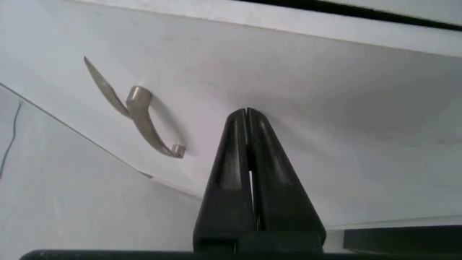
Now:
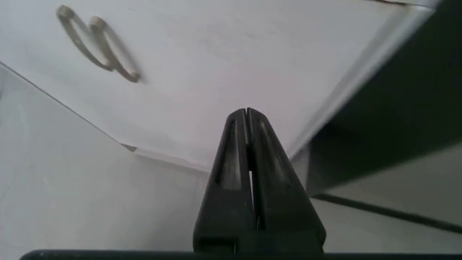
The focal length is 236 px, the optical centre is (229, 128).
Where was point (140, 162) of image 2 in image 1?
[157, 189]
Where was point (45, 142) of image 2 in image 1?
[59, 158]
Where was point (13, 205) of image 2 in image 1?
[19, 226]
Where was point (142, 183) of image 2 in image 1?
[158, 213]
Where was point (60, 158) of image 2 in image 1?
[73, 177]
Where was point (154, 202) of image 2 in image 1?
[169, 237]
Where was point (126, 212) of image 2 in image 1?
[138, 246]
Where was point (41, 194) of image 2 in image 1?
[49, 216]
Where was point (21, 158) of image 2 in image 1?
[33, 173]
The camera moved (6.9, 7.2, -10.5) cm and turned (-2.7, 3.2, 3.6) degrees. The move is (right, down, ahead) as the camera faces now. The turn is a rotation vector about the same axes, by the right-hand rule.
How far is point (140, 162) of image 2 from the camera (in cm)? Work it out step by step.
Match in image 1: (157, 189)
Lens distortion: small
Corrected for the turn = (157, 189) rotated by (2.7, -3.2, -3.6) degrees = (147, 183)
Shift in y = 183 - 162 = 21 px
Pixels from centre = 183 - 128 = 55 px
Depth = (focal length × move down - pixels from centre × move ahead) / shift = (236 × 7.2 - 55 × (-10.5)) / 21 = (1699.2 - (-577.5)) / 21 = 2276.7 / 21 = 108.4 cm
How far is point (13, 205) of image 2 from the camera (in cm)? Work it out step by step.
Match in image 1: (19, 226)
Lens distortion: small
Corrected for the turn = (19, 226) rotated by (2.7, -3.2, -3.6) degrees = (5, 232)
Shift in y = 232 - 205 = 27 px
Pixels from centre = 232 - 128 = 104 px
Depth = (focal length × move down - pixels from centre × move ahead) / shift = (236 × 7.2 - 104 × (-10.5)) / 27 = (1699.2 - (-1092)) / 27 = 2791.2 / 27 = 103.4 cm
